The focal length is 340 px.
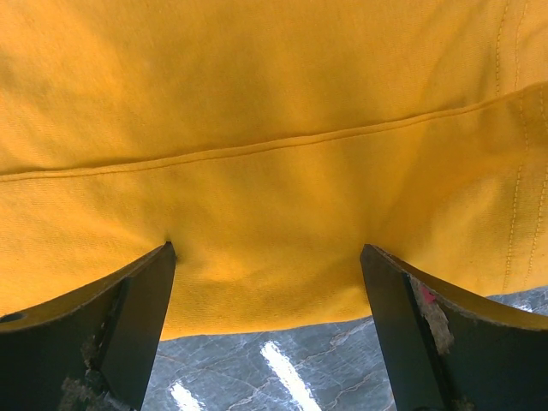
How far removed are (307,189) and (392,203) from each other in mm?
40

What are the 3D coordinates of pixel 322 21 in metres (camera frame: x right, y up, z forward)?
(0.019, 0.071, 0.127)

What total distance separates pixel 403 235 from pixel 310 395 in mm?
108

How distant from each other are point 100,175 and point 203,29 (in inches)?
2.85

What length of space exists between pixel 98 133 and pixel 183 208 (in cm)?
4.6

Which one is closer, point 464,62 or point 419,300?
point 419,300

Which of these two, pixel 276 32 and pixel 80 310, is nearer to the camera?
pixel 80 310

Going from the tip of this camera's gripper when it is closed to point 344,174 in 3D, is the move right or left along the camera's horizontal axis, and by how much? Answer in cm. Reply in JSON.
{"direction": "right", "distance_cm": 3.3}

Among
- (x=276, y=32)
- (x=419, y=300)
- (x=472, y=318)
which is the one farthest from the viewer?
(x=276, y=32)

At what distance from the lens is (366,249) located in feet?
0.47

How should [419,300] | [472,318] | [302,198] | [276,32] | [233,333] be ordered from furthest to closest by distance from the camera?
[233,333], [302,198], [276,32], [419,300], [472,318]

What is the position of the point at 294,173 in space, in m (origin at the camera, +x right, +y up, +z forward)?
(0.010, 0.014, 0.144)

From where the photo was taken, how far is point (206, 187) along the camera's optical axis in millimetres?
144

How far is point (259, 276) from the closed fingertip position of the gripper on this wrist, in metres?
0.01

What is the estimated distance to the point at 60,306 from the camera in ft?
0.27

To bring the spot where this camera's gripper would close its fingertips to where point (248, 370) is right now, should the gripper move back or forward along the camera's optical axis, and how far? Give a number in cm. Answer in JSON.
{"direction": "forward", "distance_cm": 3.1}

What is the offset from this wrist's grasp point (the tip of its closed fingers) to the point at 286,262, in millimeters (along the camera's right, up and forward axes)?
(8, -5, 6)

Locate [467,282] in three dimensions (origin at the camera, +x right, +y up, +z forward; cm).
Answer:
(9.3, -3.6, 15.8)

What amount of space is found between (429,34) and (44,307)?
0.16m

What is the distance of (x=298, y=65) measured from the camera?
0.13 m

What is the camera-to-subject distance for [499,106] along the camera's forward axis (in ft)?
0.46

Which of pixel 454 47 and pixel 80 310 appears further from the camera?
pixel 454 47

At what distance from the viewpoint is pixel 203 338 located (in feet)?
0.56

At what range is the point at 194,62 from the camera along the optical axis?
129 millimetres

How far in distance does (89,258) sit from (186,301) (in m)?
0.05

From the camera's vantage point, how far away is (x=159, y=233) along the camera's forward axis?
0.15 meters

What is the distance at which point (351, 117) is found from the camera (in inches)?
5.50
